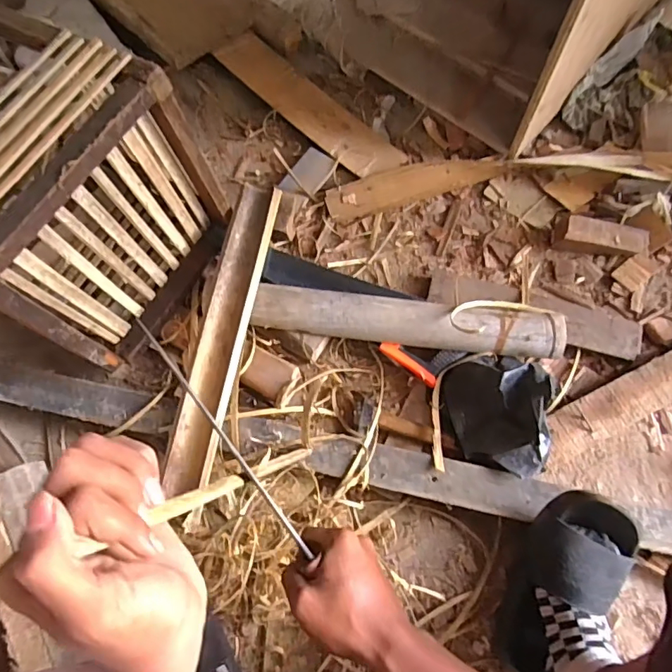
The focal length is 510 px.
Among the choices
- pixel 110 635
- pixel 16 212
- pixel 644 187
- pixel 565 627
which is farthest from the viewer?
pixel 644 187

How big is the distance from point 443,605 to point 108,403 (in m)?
0.53

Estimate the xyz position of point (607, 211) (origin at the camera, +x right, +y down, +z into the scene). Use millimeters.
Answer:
(449, -205, 840)

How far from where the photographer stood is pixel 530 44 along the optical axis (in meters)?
0.91

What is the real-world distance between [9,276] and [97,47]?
0.856 feet

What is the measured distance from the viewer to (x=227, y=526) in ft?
2.18

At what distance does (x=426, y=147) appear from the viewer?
0.91m

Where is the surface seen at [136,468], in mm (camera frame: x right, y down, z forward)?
(-103, 68, 262)

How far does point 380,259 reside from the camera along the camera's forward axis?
2.755ft

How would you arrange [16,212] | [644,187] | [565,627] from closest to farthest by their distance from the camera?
[16,212] → [565,627] → [644,187]

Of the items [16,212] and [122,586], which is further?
[16,212]

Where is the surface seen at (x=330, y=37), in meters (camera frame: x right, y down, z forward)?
(-0.011, -0.563, 0.960)

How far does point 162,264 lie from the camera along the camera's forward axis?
767mm

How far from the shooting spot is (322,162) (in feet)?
2.89

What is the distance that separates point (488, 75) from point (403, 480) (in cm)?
71.7

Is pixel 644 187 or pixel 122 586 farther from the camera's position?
pixel 644 187

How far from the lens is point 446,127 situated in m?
0.90

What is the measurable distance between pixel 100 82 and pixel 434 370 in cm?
54.2

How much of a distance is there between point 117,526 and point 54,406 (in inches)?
22.14

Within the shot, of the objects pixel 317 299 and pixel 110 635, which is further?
pixel 317 299

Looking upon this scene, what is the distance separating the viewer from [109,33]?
93.4 cm

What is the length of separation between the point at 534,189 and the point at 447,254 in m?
0.20

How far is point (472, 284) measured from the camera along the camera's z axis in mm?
809
